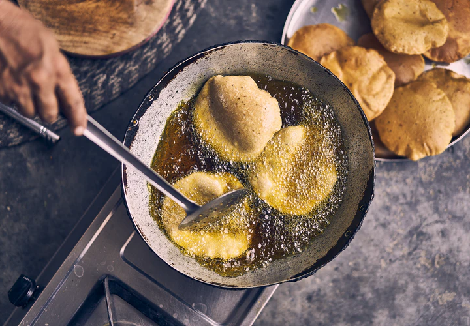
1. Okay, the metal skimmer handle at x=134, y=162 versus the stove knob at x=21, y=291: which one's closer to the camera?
the metal skimmer handle
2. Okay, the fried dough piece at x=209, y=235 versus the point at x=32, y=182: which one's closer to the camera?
the fried dough piece at x=209, y=235
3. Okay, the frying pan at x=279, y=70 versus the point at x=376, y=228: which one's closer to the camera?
the frying pan at x=279, y=70
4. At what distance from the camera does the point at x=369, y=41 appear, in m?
0.720 m
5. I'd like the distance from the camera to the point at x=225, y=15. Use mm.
787 mm
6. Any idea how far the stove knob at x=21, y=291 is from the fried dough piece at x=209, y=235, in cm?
25.2 cm
